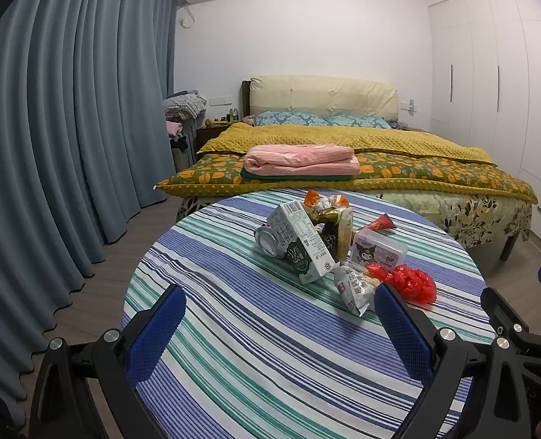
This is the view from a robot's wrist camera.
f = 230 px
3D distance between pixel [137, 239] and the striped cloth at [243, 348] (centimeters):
141.2
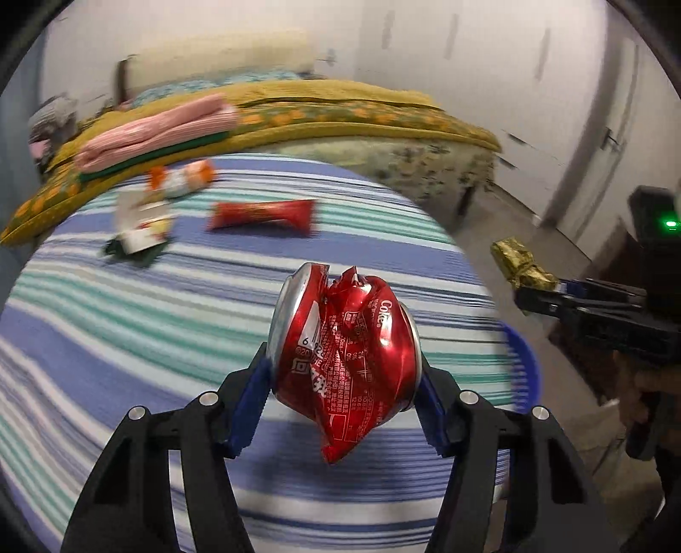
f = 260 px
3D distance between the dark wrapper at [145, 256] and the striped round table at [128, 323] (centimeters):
9.0
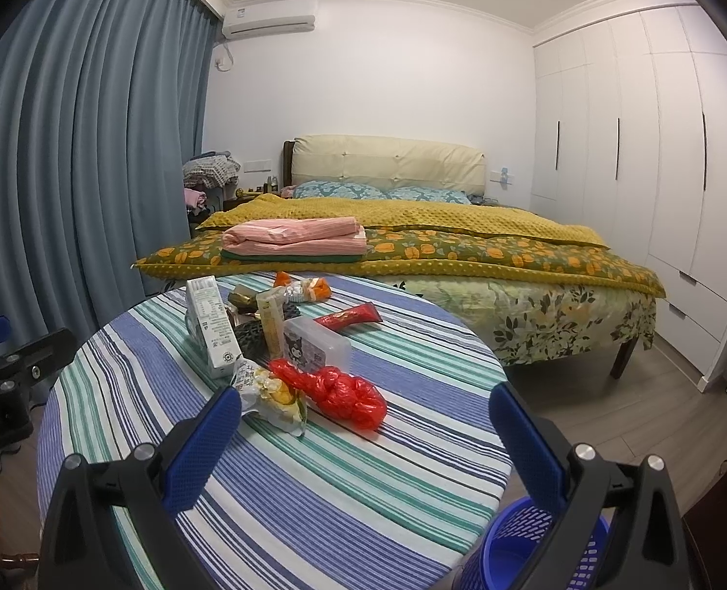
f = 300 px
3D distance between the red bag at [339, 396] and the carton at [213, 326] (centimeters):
16.8
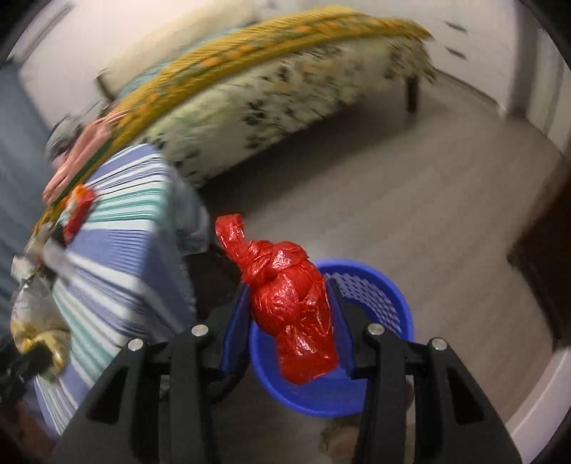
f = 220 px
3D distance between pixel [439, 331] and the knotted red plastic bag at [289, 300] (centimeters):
56.3
